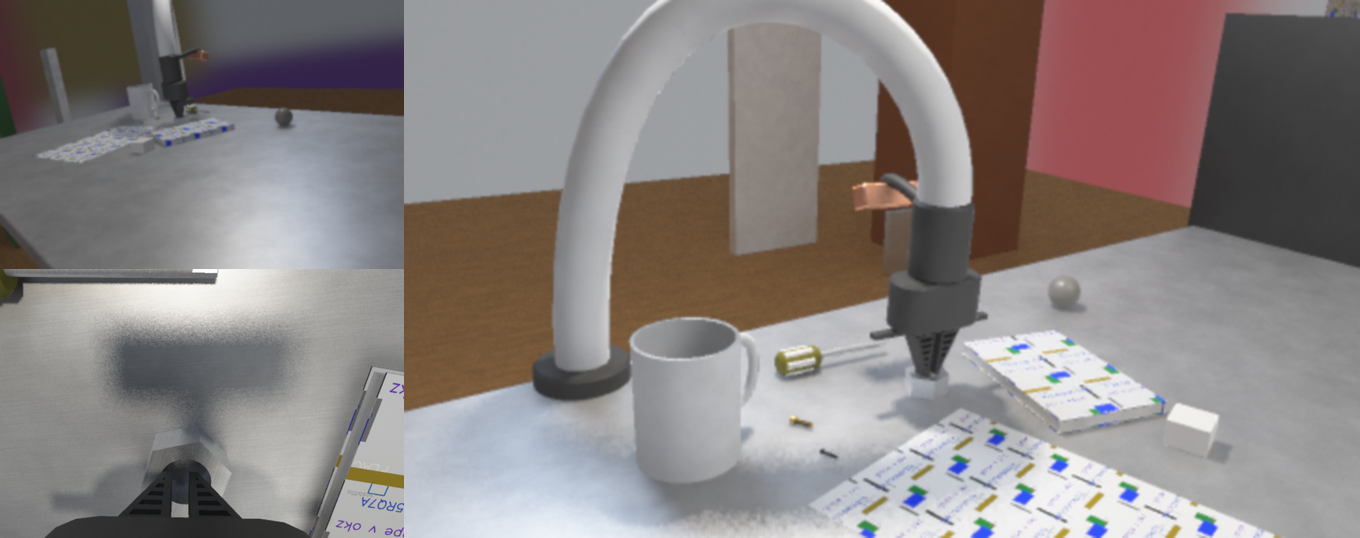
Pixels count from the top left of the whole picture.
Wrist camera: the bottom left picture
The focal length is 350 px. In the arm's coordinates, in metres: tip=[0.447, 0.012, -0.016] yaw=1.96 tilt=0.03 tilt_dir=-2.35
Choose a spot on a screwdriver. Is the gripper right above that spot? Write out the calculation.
Screwdriver: at (0, 269)
Going straight down, the gripper lands at: (181, 465)
Gap right in the image ≈ -0.071 m
Gap up in the image ≈ 0.094 m
Image right, in the arm's axes = (cos(yaw), sin(yaw)) = (cos(1.96), sin(1.96)) = (-0.379, 0.925)
Image up, in the arm's axes = (-sin(yaw), cos(yaw)) = (-0.925, -0.379)
Move = gap right · image right + gap up · image up = -0.071 · (-0.379, 0.925) + 0.094 · (-0.925, -0.379) = (-0.060, -0.101) m
Goal = tip + move = (0.447, 0.012) + (-0.060, -0.101) = (0.387, -0.089) m
Distance to move = √((-0.060)² + (-0.101)²) = 0.117 m
Lined up (within 0.02 m)? 0.117 ≥ 0.02, so no
